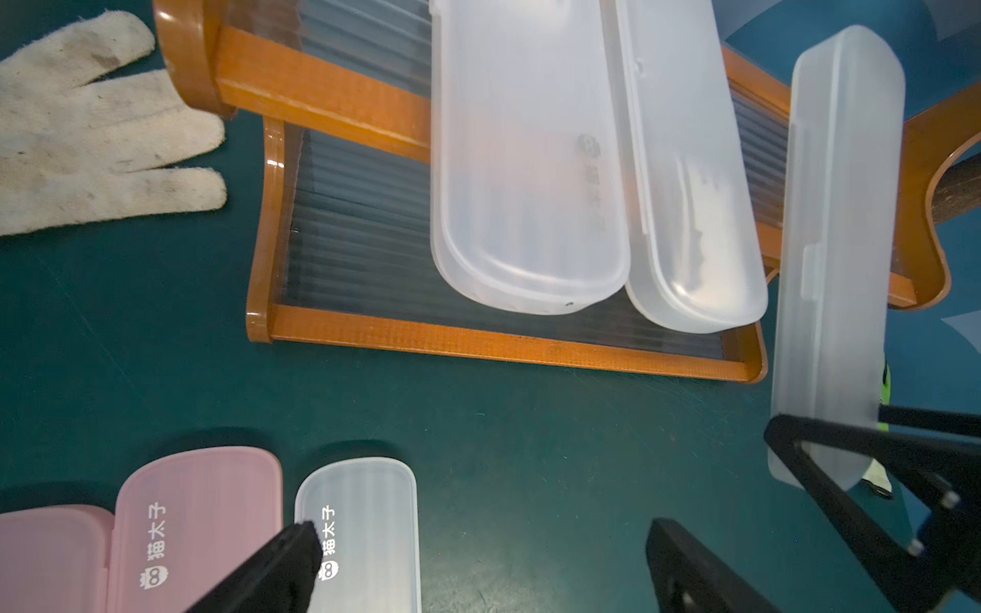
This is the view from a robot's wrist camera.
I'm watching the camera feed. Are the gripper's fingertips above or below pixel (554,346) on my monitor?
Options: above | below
below
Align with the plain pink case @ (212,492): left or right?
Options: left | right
left
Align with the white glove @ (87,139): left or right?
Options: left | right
left
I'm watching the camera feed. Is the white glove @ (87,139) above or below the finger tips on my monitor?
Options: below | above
above
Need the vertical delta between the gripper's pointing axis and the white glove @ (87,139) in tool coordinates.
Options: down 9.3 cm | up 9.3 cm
up 9.3 cm
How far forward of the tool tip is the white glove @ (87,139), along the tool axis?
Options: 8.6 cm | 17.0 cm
17.0 cm
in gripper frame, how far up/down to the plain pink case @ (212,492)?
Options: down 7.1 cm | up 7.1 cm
down 7.1 cm
